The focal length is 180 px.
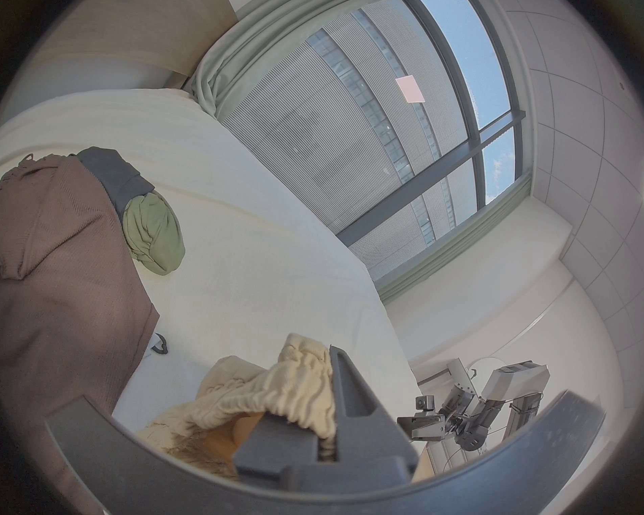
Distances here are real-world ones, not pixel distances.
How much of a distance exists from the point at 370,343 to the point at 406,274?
1.316 meters

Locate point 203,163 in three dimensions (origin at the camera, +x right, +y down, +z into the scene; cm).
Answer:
(-35.1, -27.9, 41.8)

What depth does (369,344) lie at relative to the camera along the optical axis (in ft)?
2.118

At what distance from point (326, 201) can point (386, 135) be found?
0.679 meters

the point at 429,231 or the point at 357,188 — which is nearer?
the point at 357,188

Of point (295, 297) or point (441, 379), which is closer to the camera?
point (295, 297)

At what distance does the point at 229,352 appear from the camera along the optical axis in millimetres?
224

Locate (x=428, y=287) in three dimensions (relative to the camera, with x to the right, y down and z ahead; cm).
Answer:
(126.3, 35.5, 186.7)

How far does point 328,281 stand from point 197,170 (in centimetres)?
58.3

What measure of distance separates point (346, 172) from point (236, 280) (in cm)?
118.6

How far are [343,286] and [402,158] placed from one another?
3.756 ft

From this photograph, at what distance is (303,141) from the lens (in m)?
1.013

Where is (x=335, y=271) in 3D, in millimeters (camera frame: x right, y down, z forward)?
(64, 67, 843)

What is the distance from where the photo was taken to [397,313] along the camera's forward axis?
1.947 metres

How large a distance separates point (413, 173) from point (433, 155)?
0.257 m

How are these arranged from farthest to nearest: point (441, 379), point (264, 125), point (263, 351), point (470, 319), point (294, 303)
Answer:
1. point (441, 379)
2. point (470, 319)
3. point (264, 125)
4. point (294, 303)
5. point (263, 351)

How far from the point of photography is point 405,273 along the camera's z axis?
174.6 cm

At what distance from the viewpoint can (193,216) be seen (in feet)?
0.991

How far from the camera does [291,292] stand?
0.447 metres

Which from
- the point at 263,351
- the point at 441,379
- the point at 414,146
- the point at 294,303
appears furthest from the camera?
the point at 441,379

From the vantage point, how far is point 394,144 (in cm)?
112.4

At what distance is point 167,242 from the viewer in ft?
0.669

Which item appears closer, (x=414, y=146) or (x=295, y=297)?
(x=295, y=297)
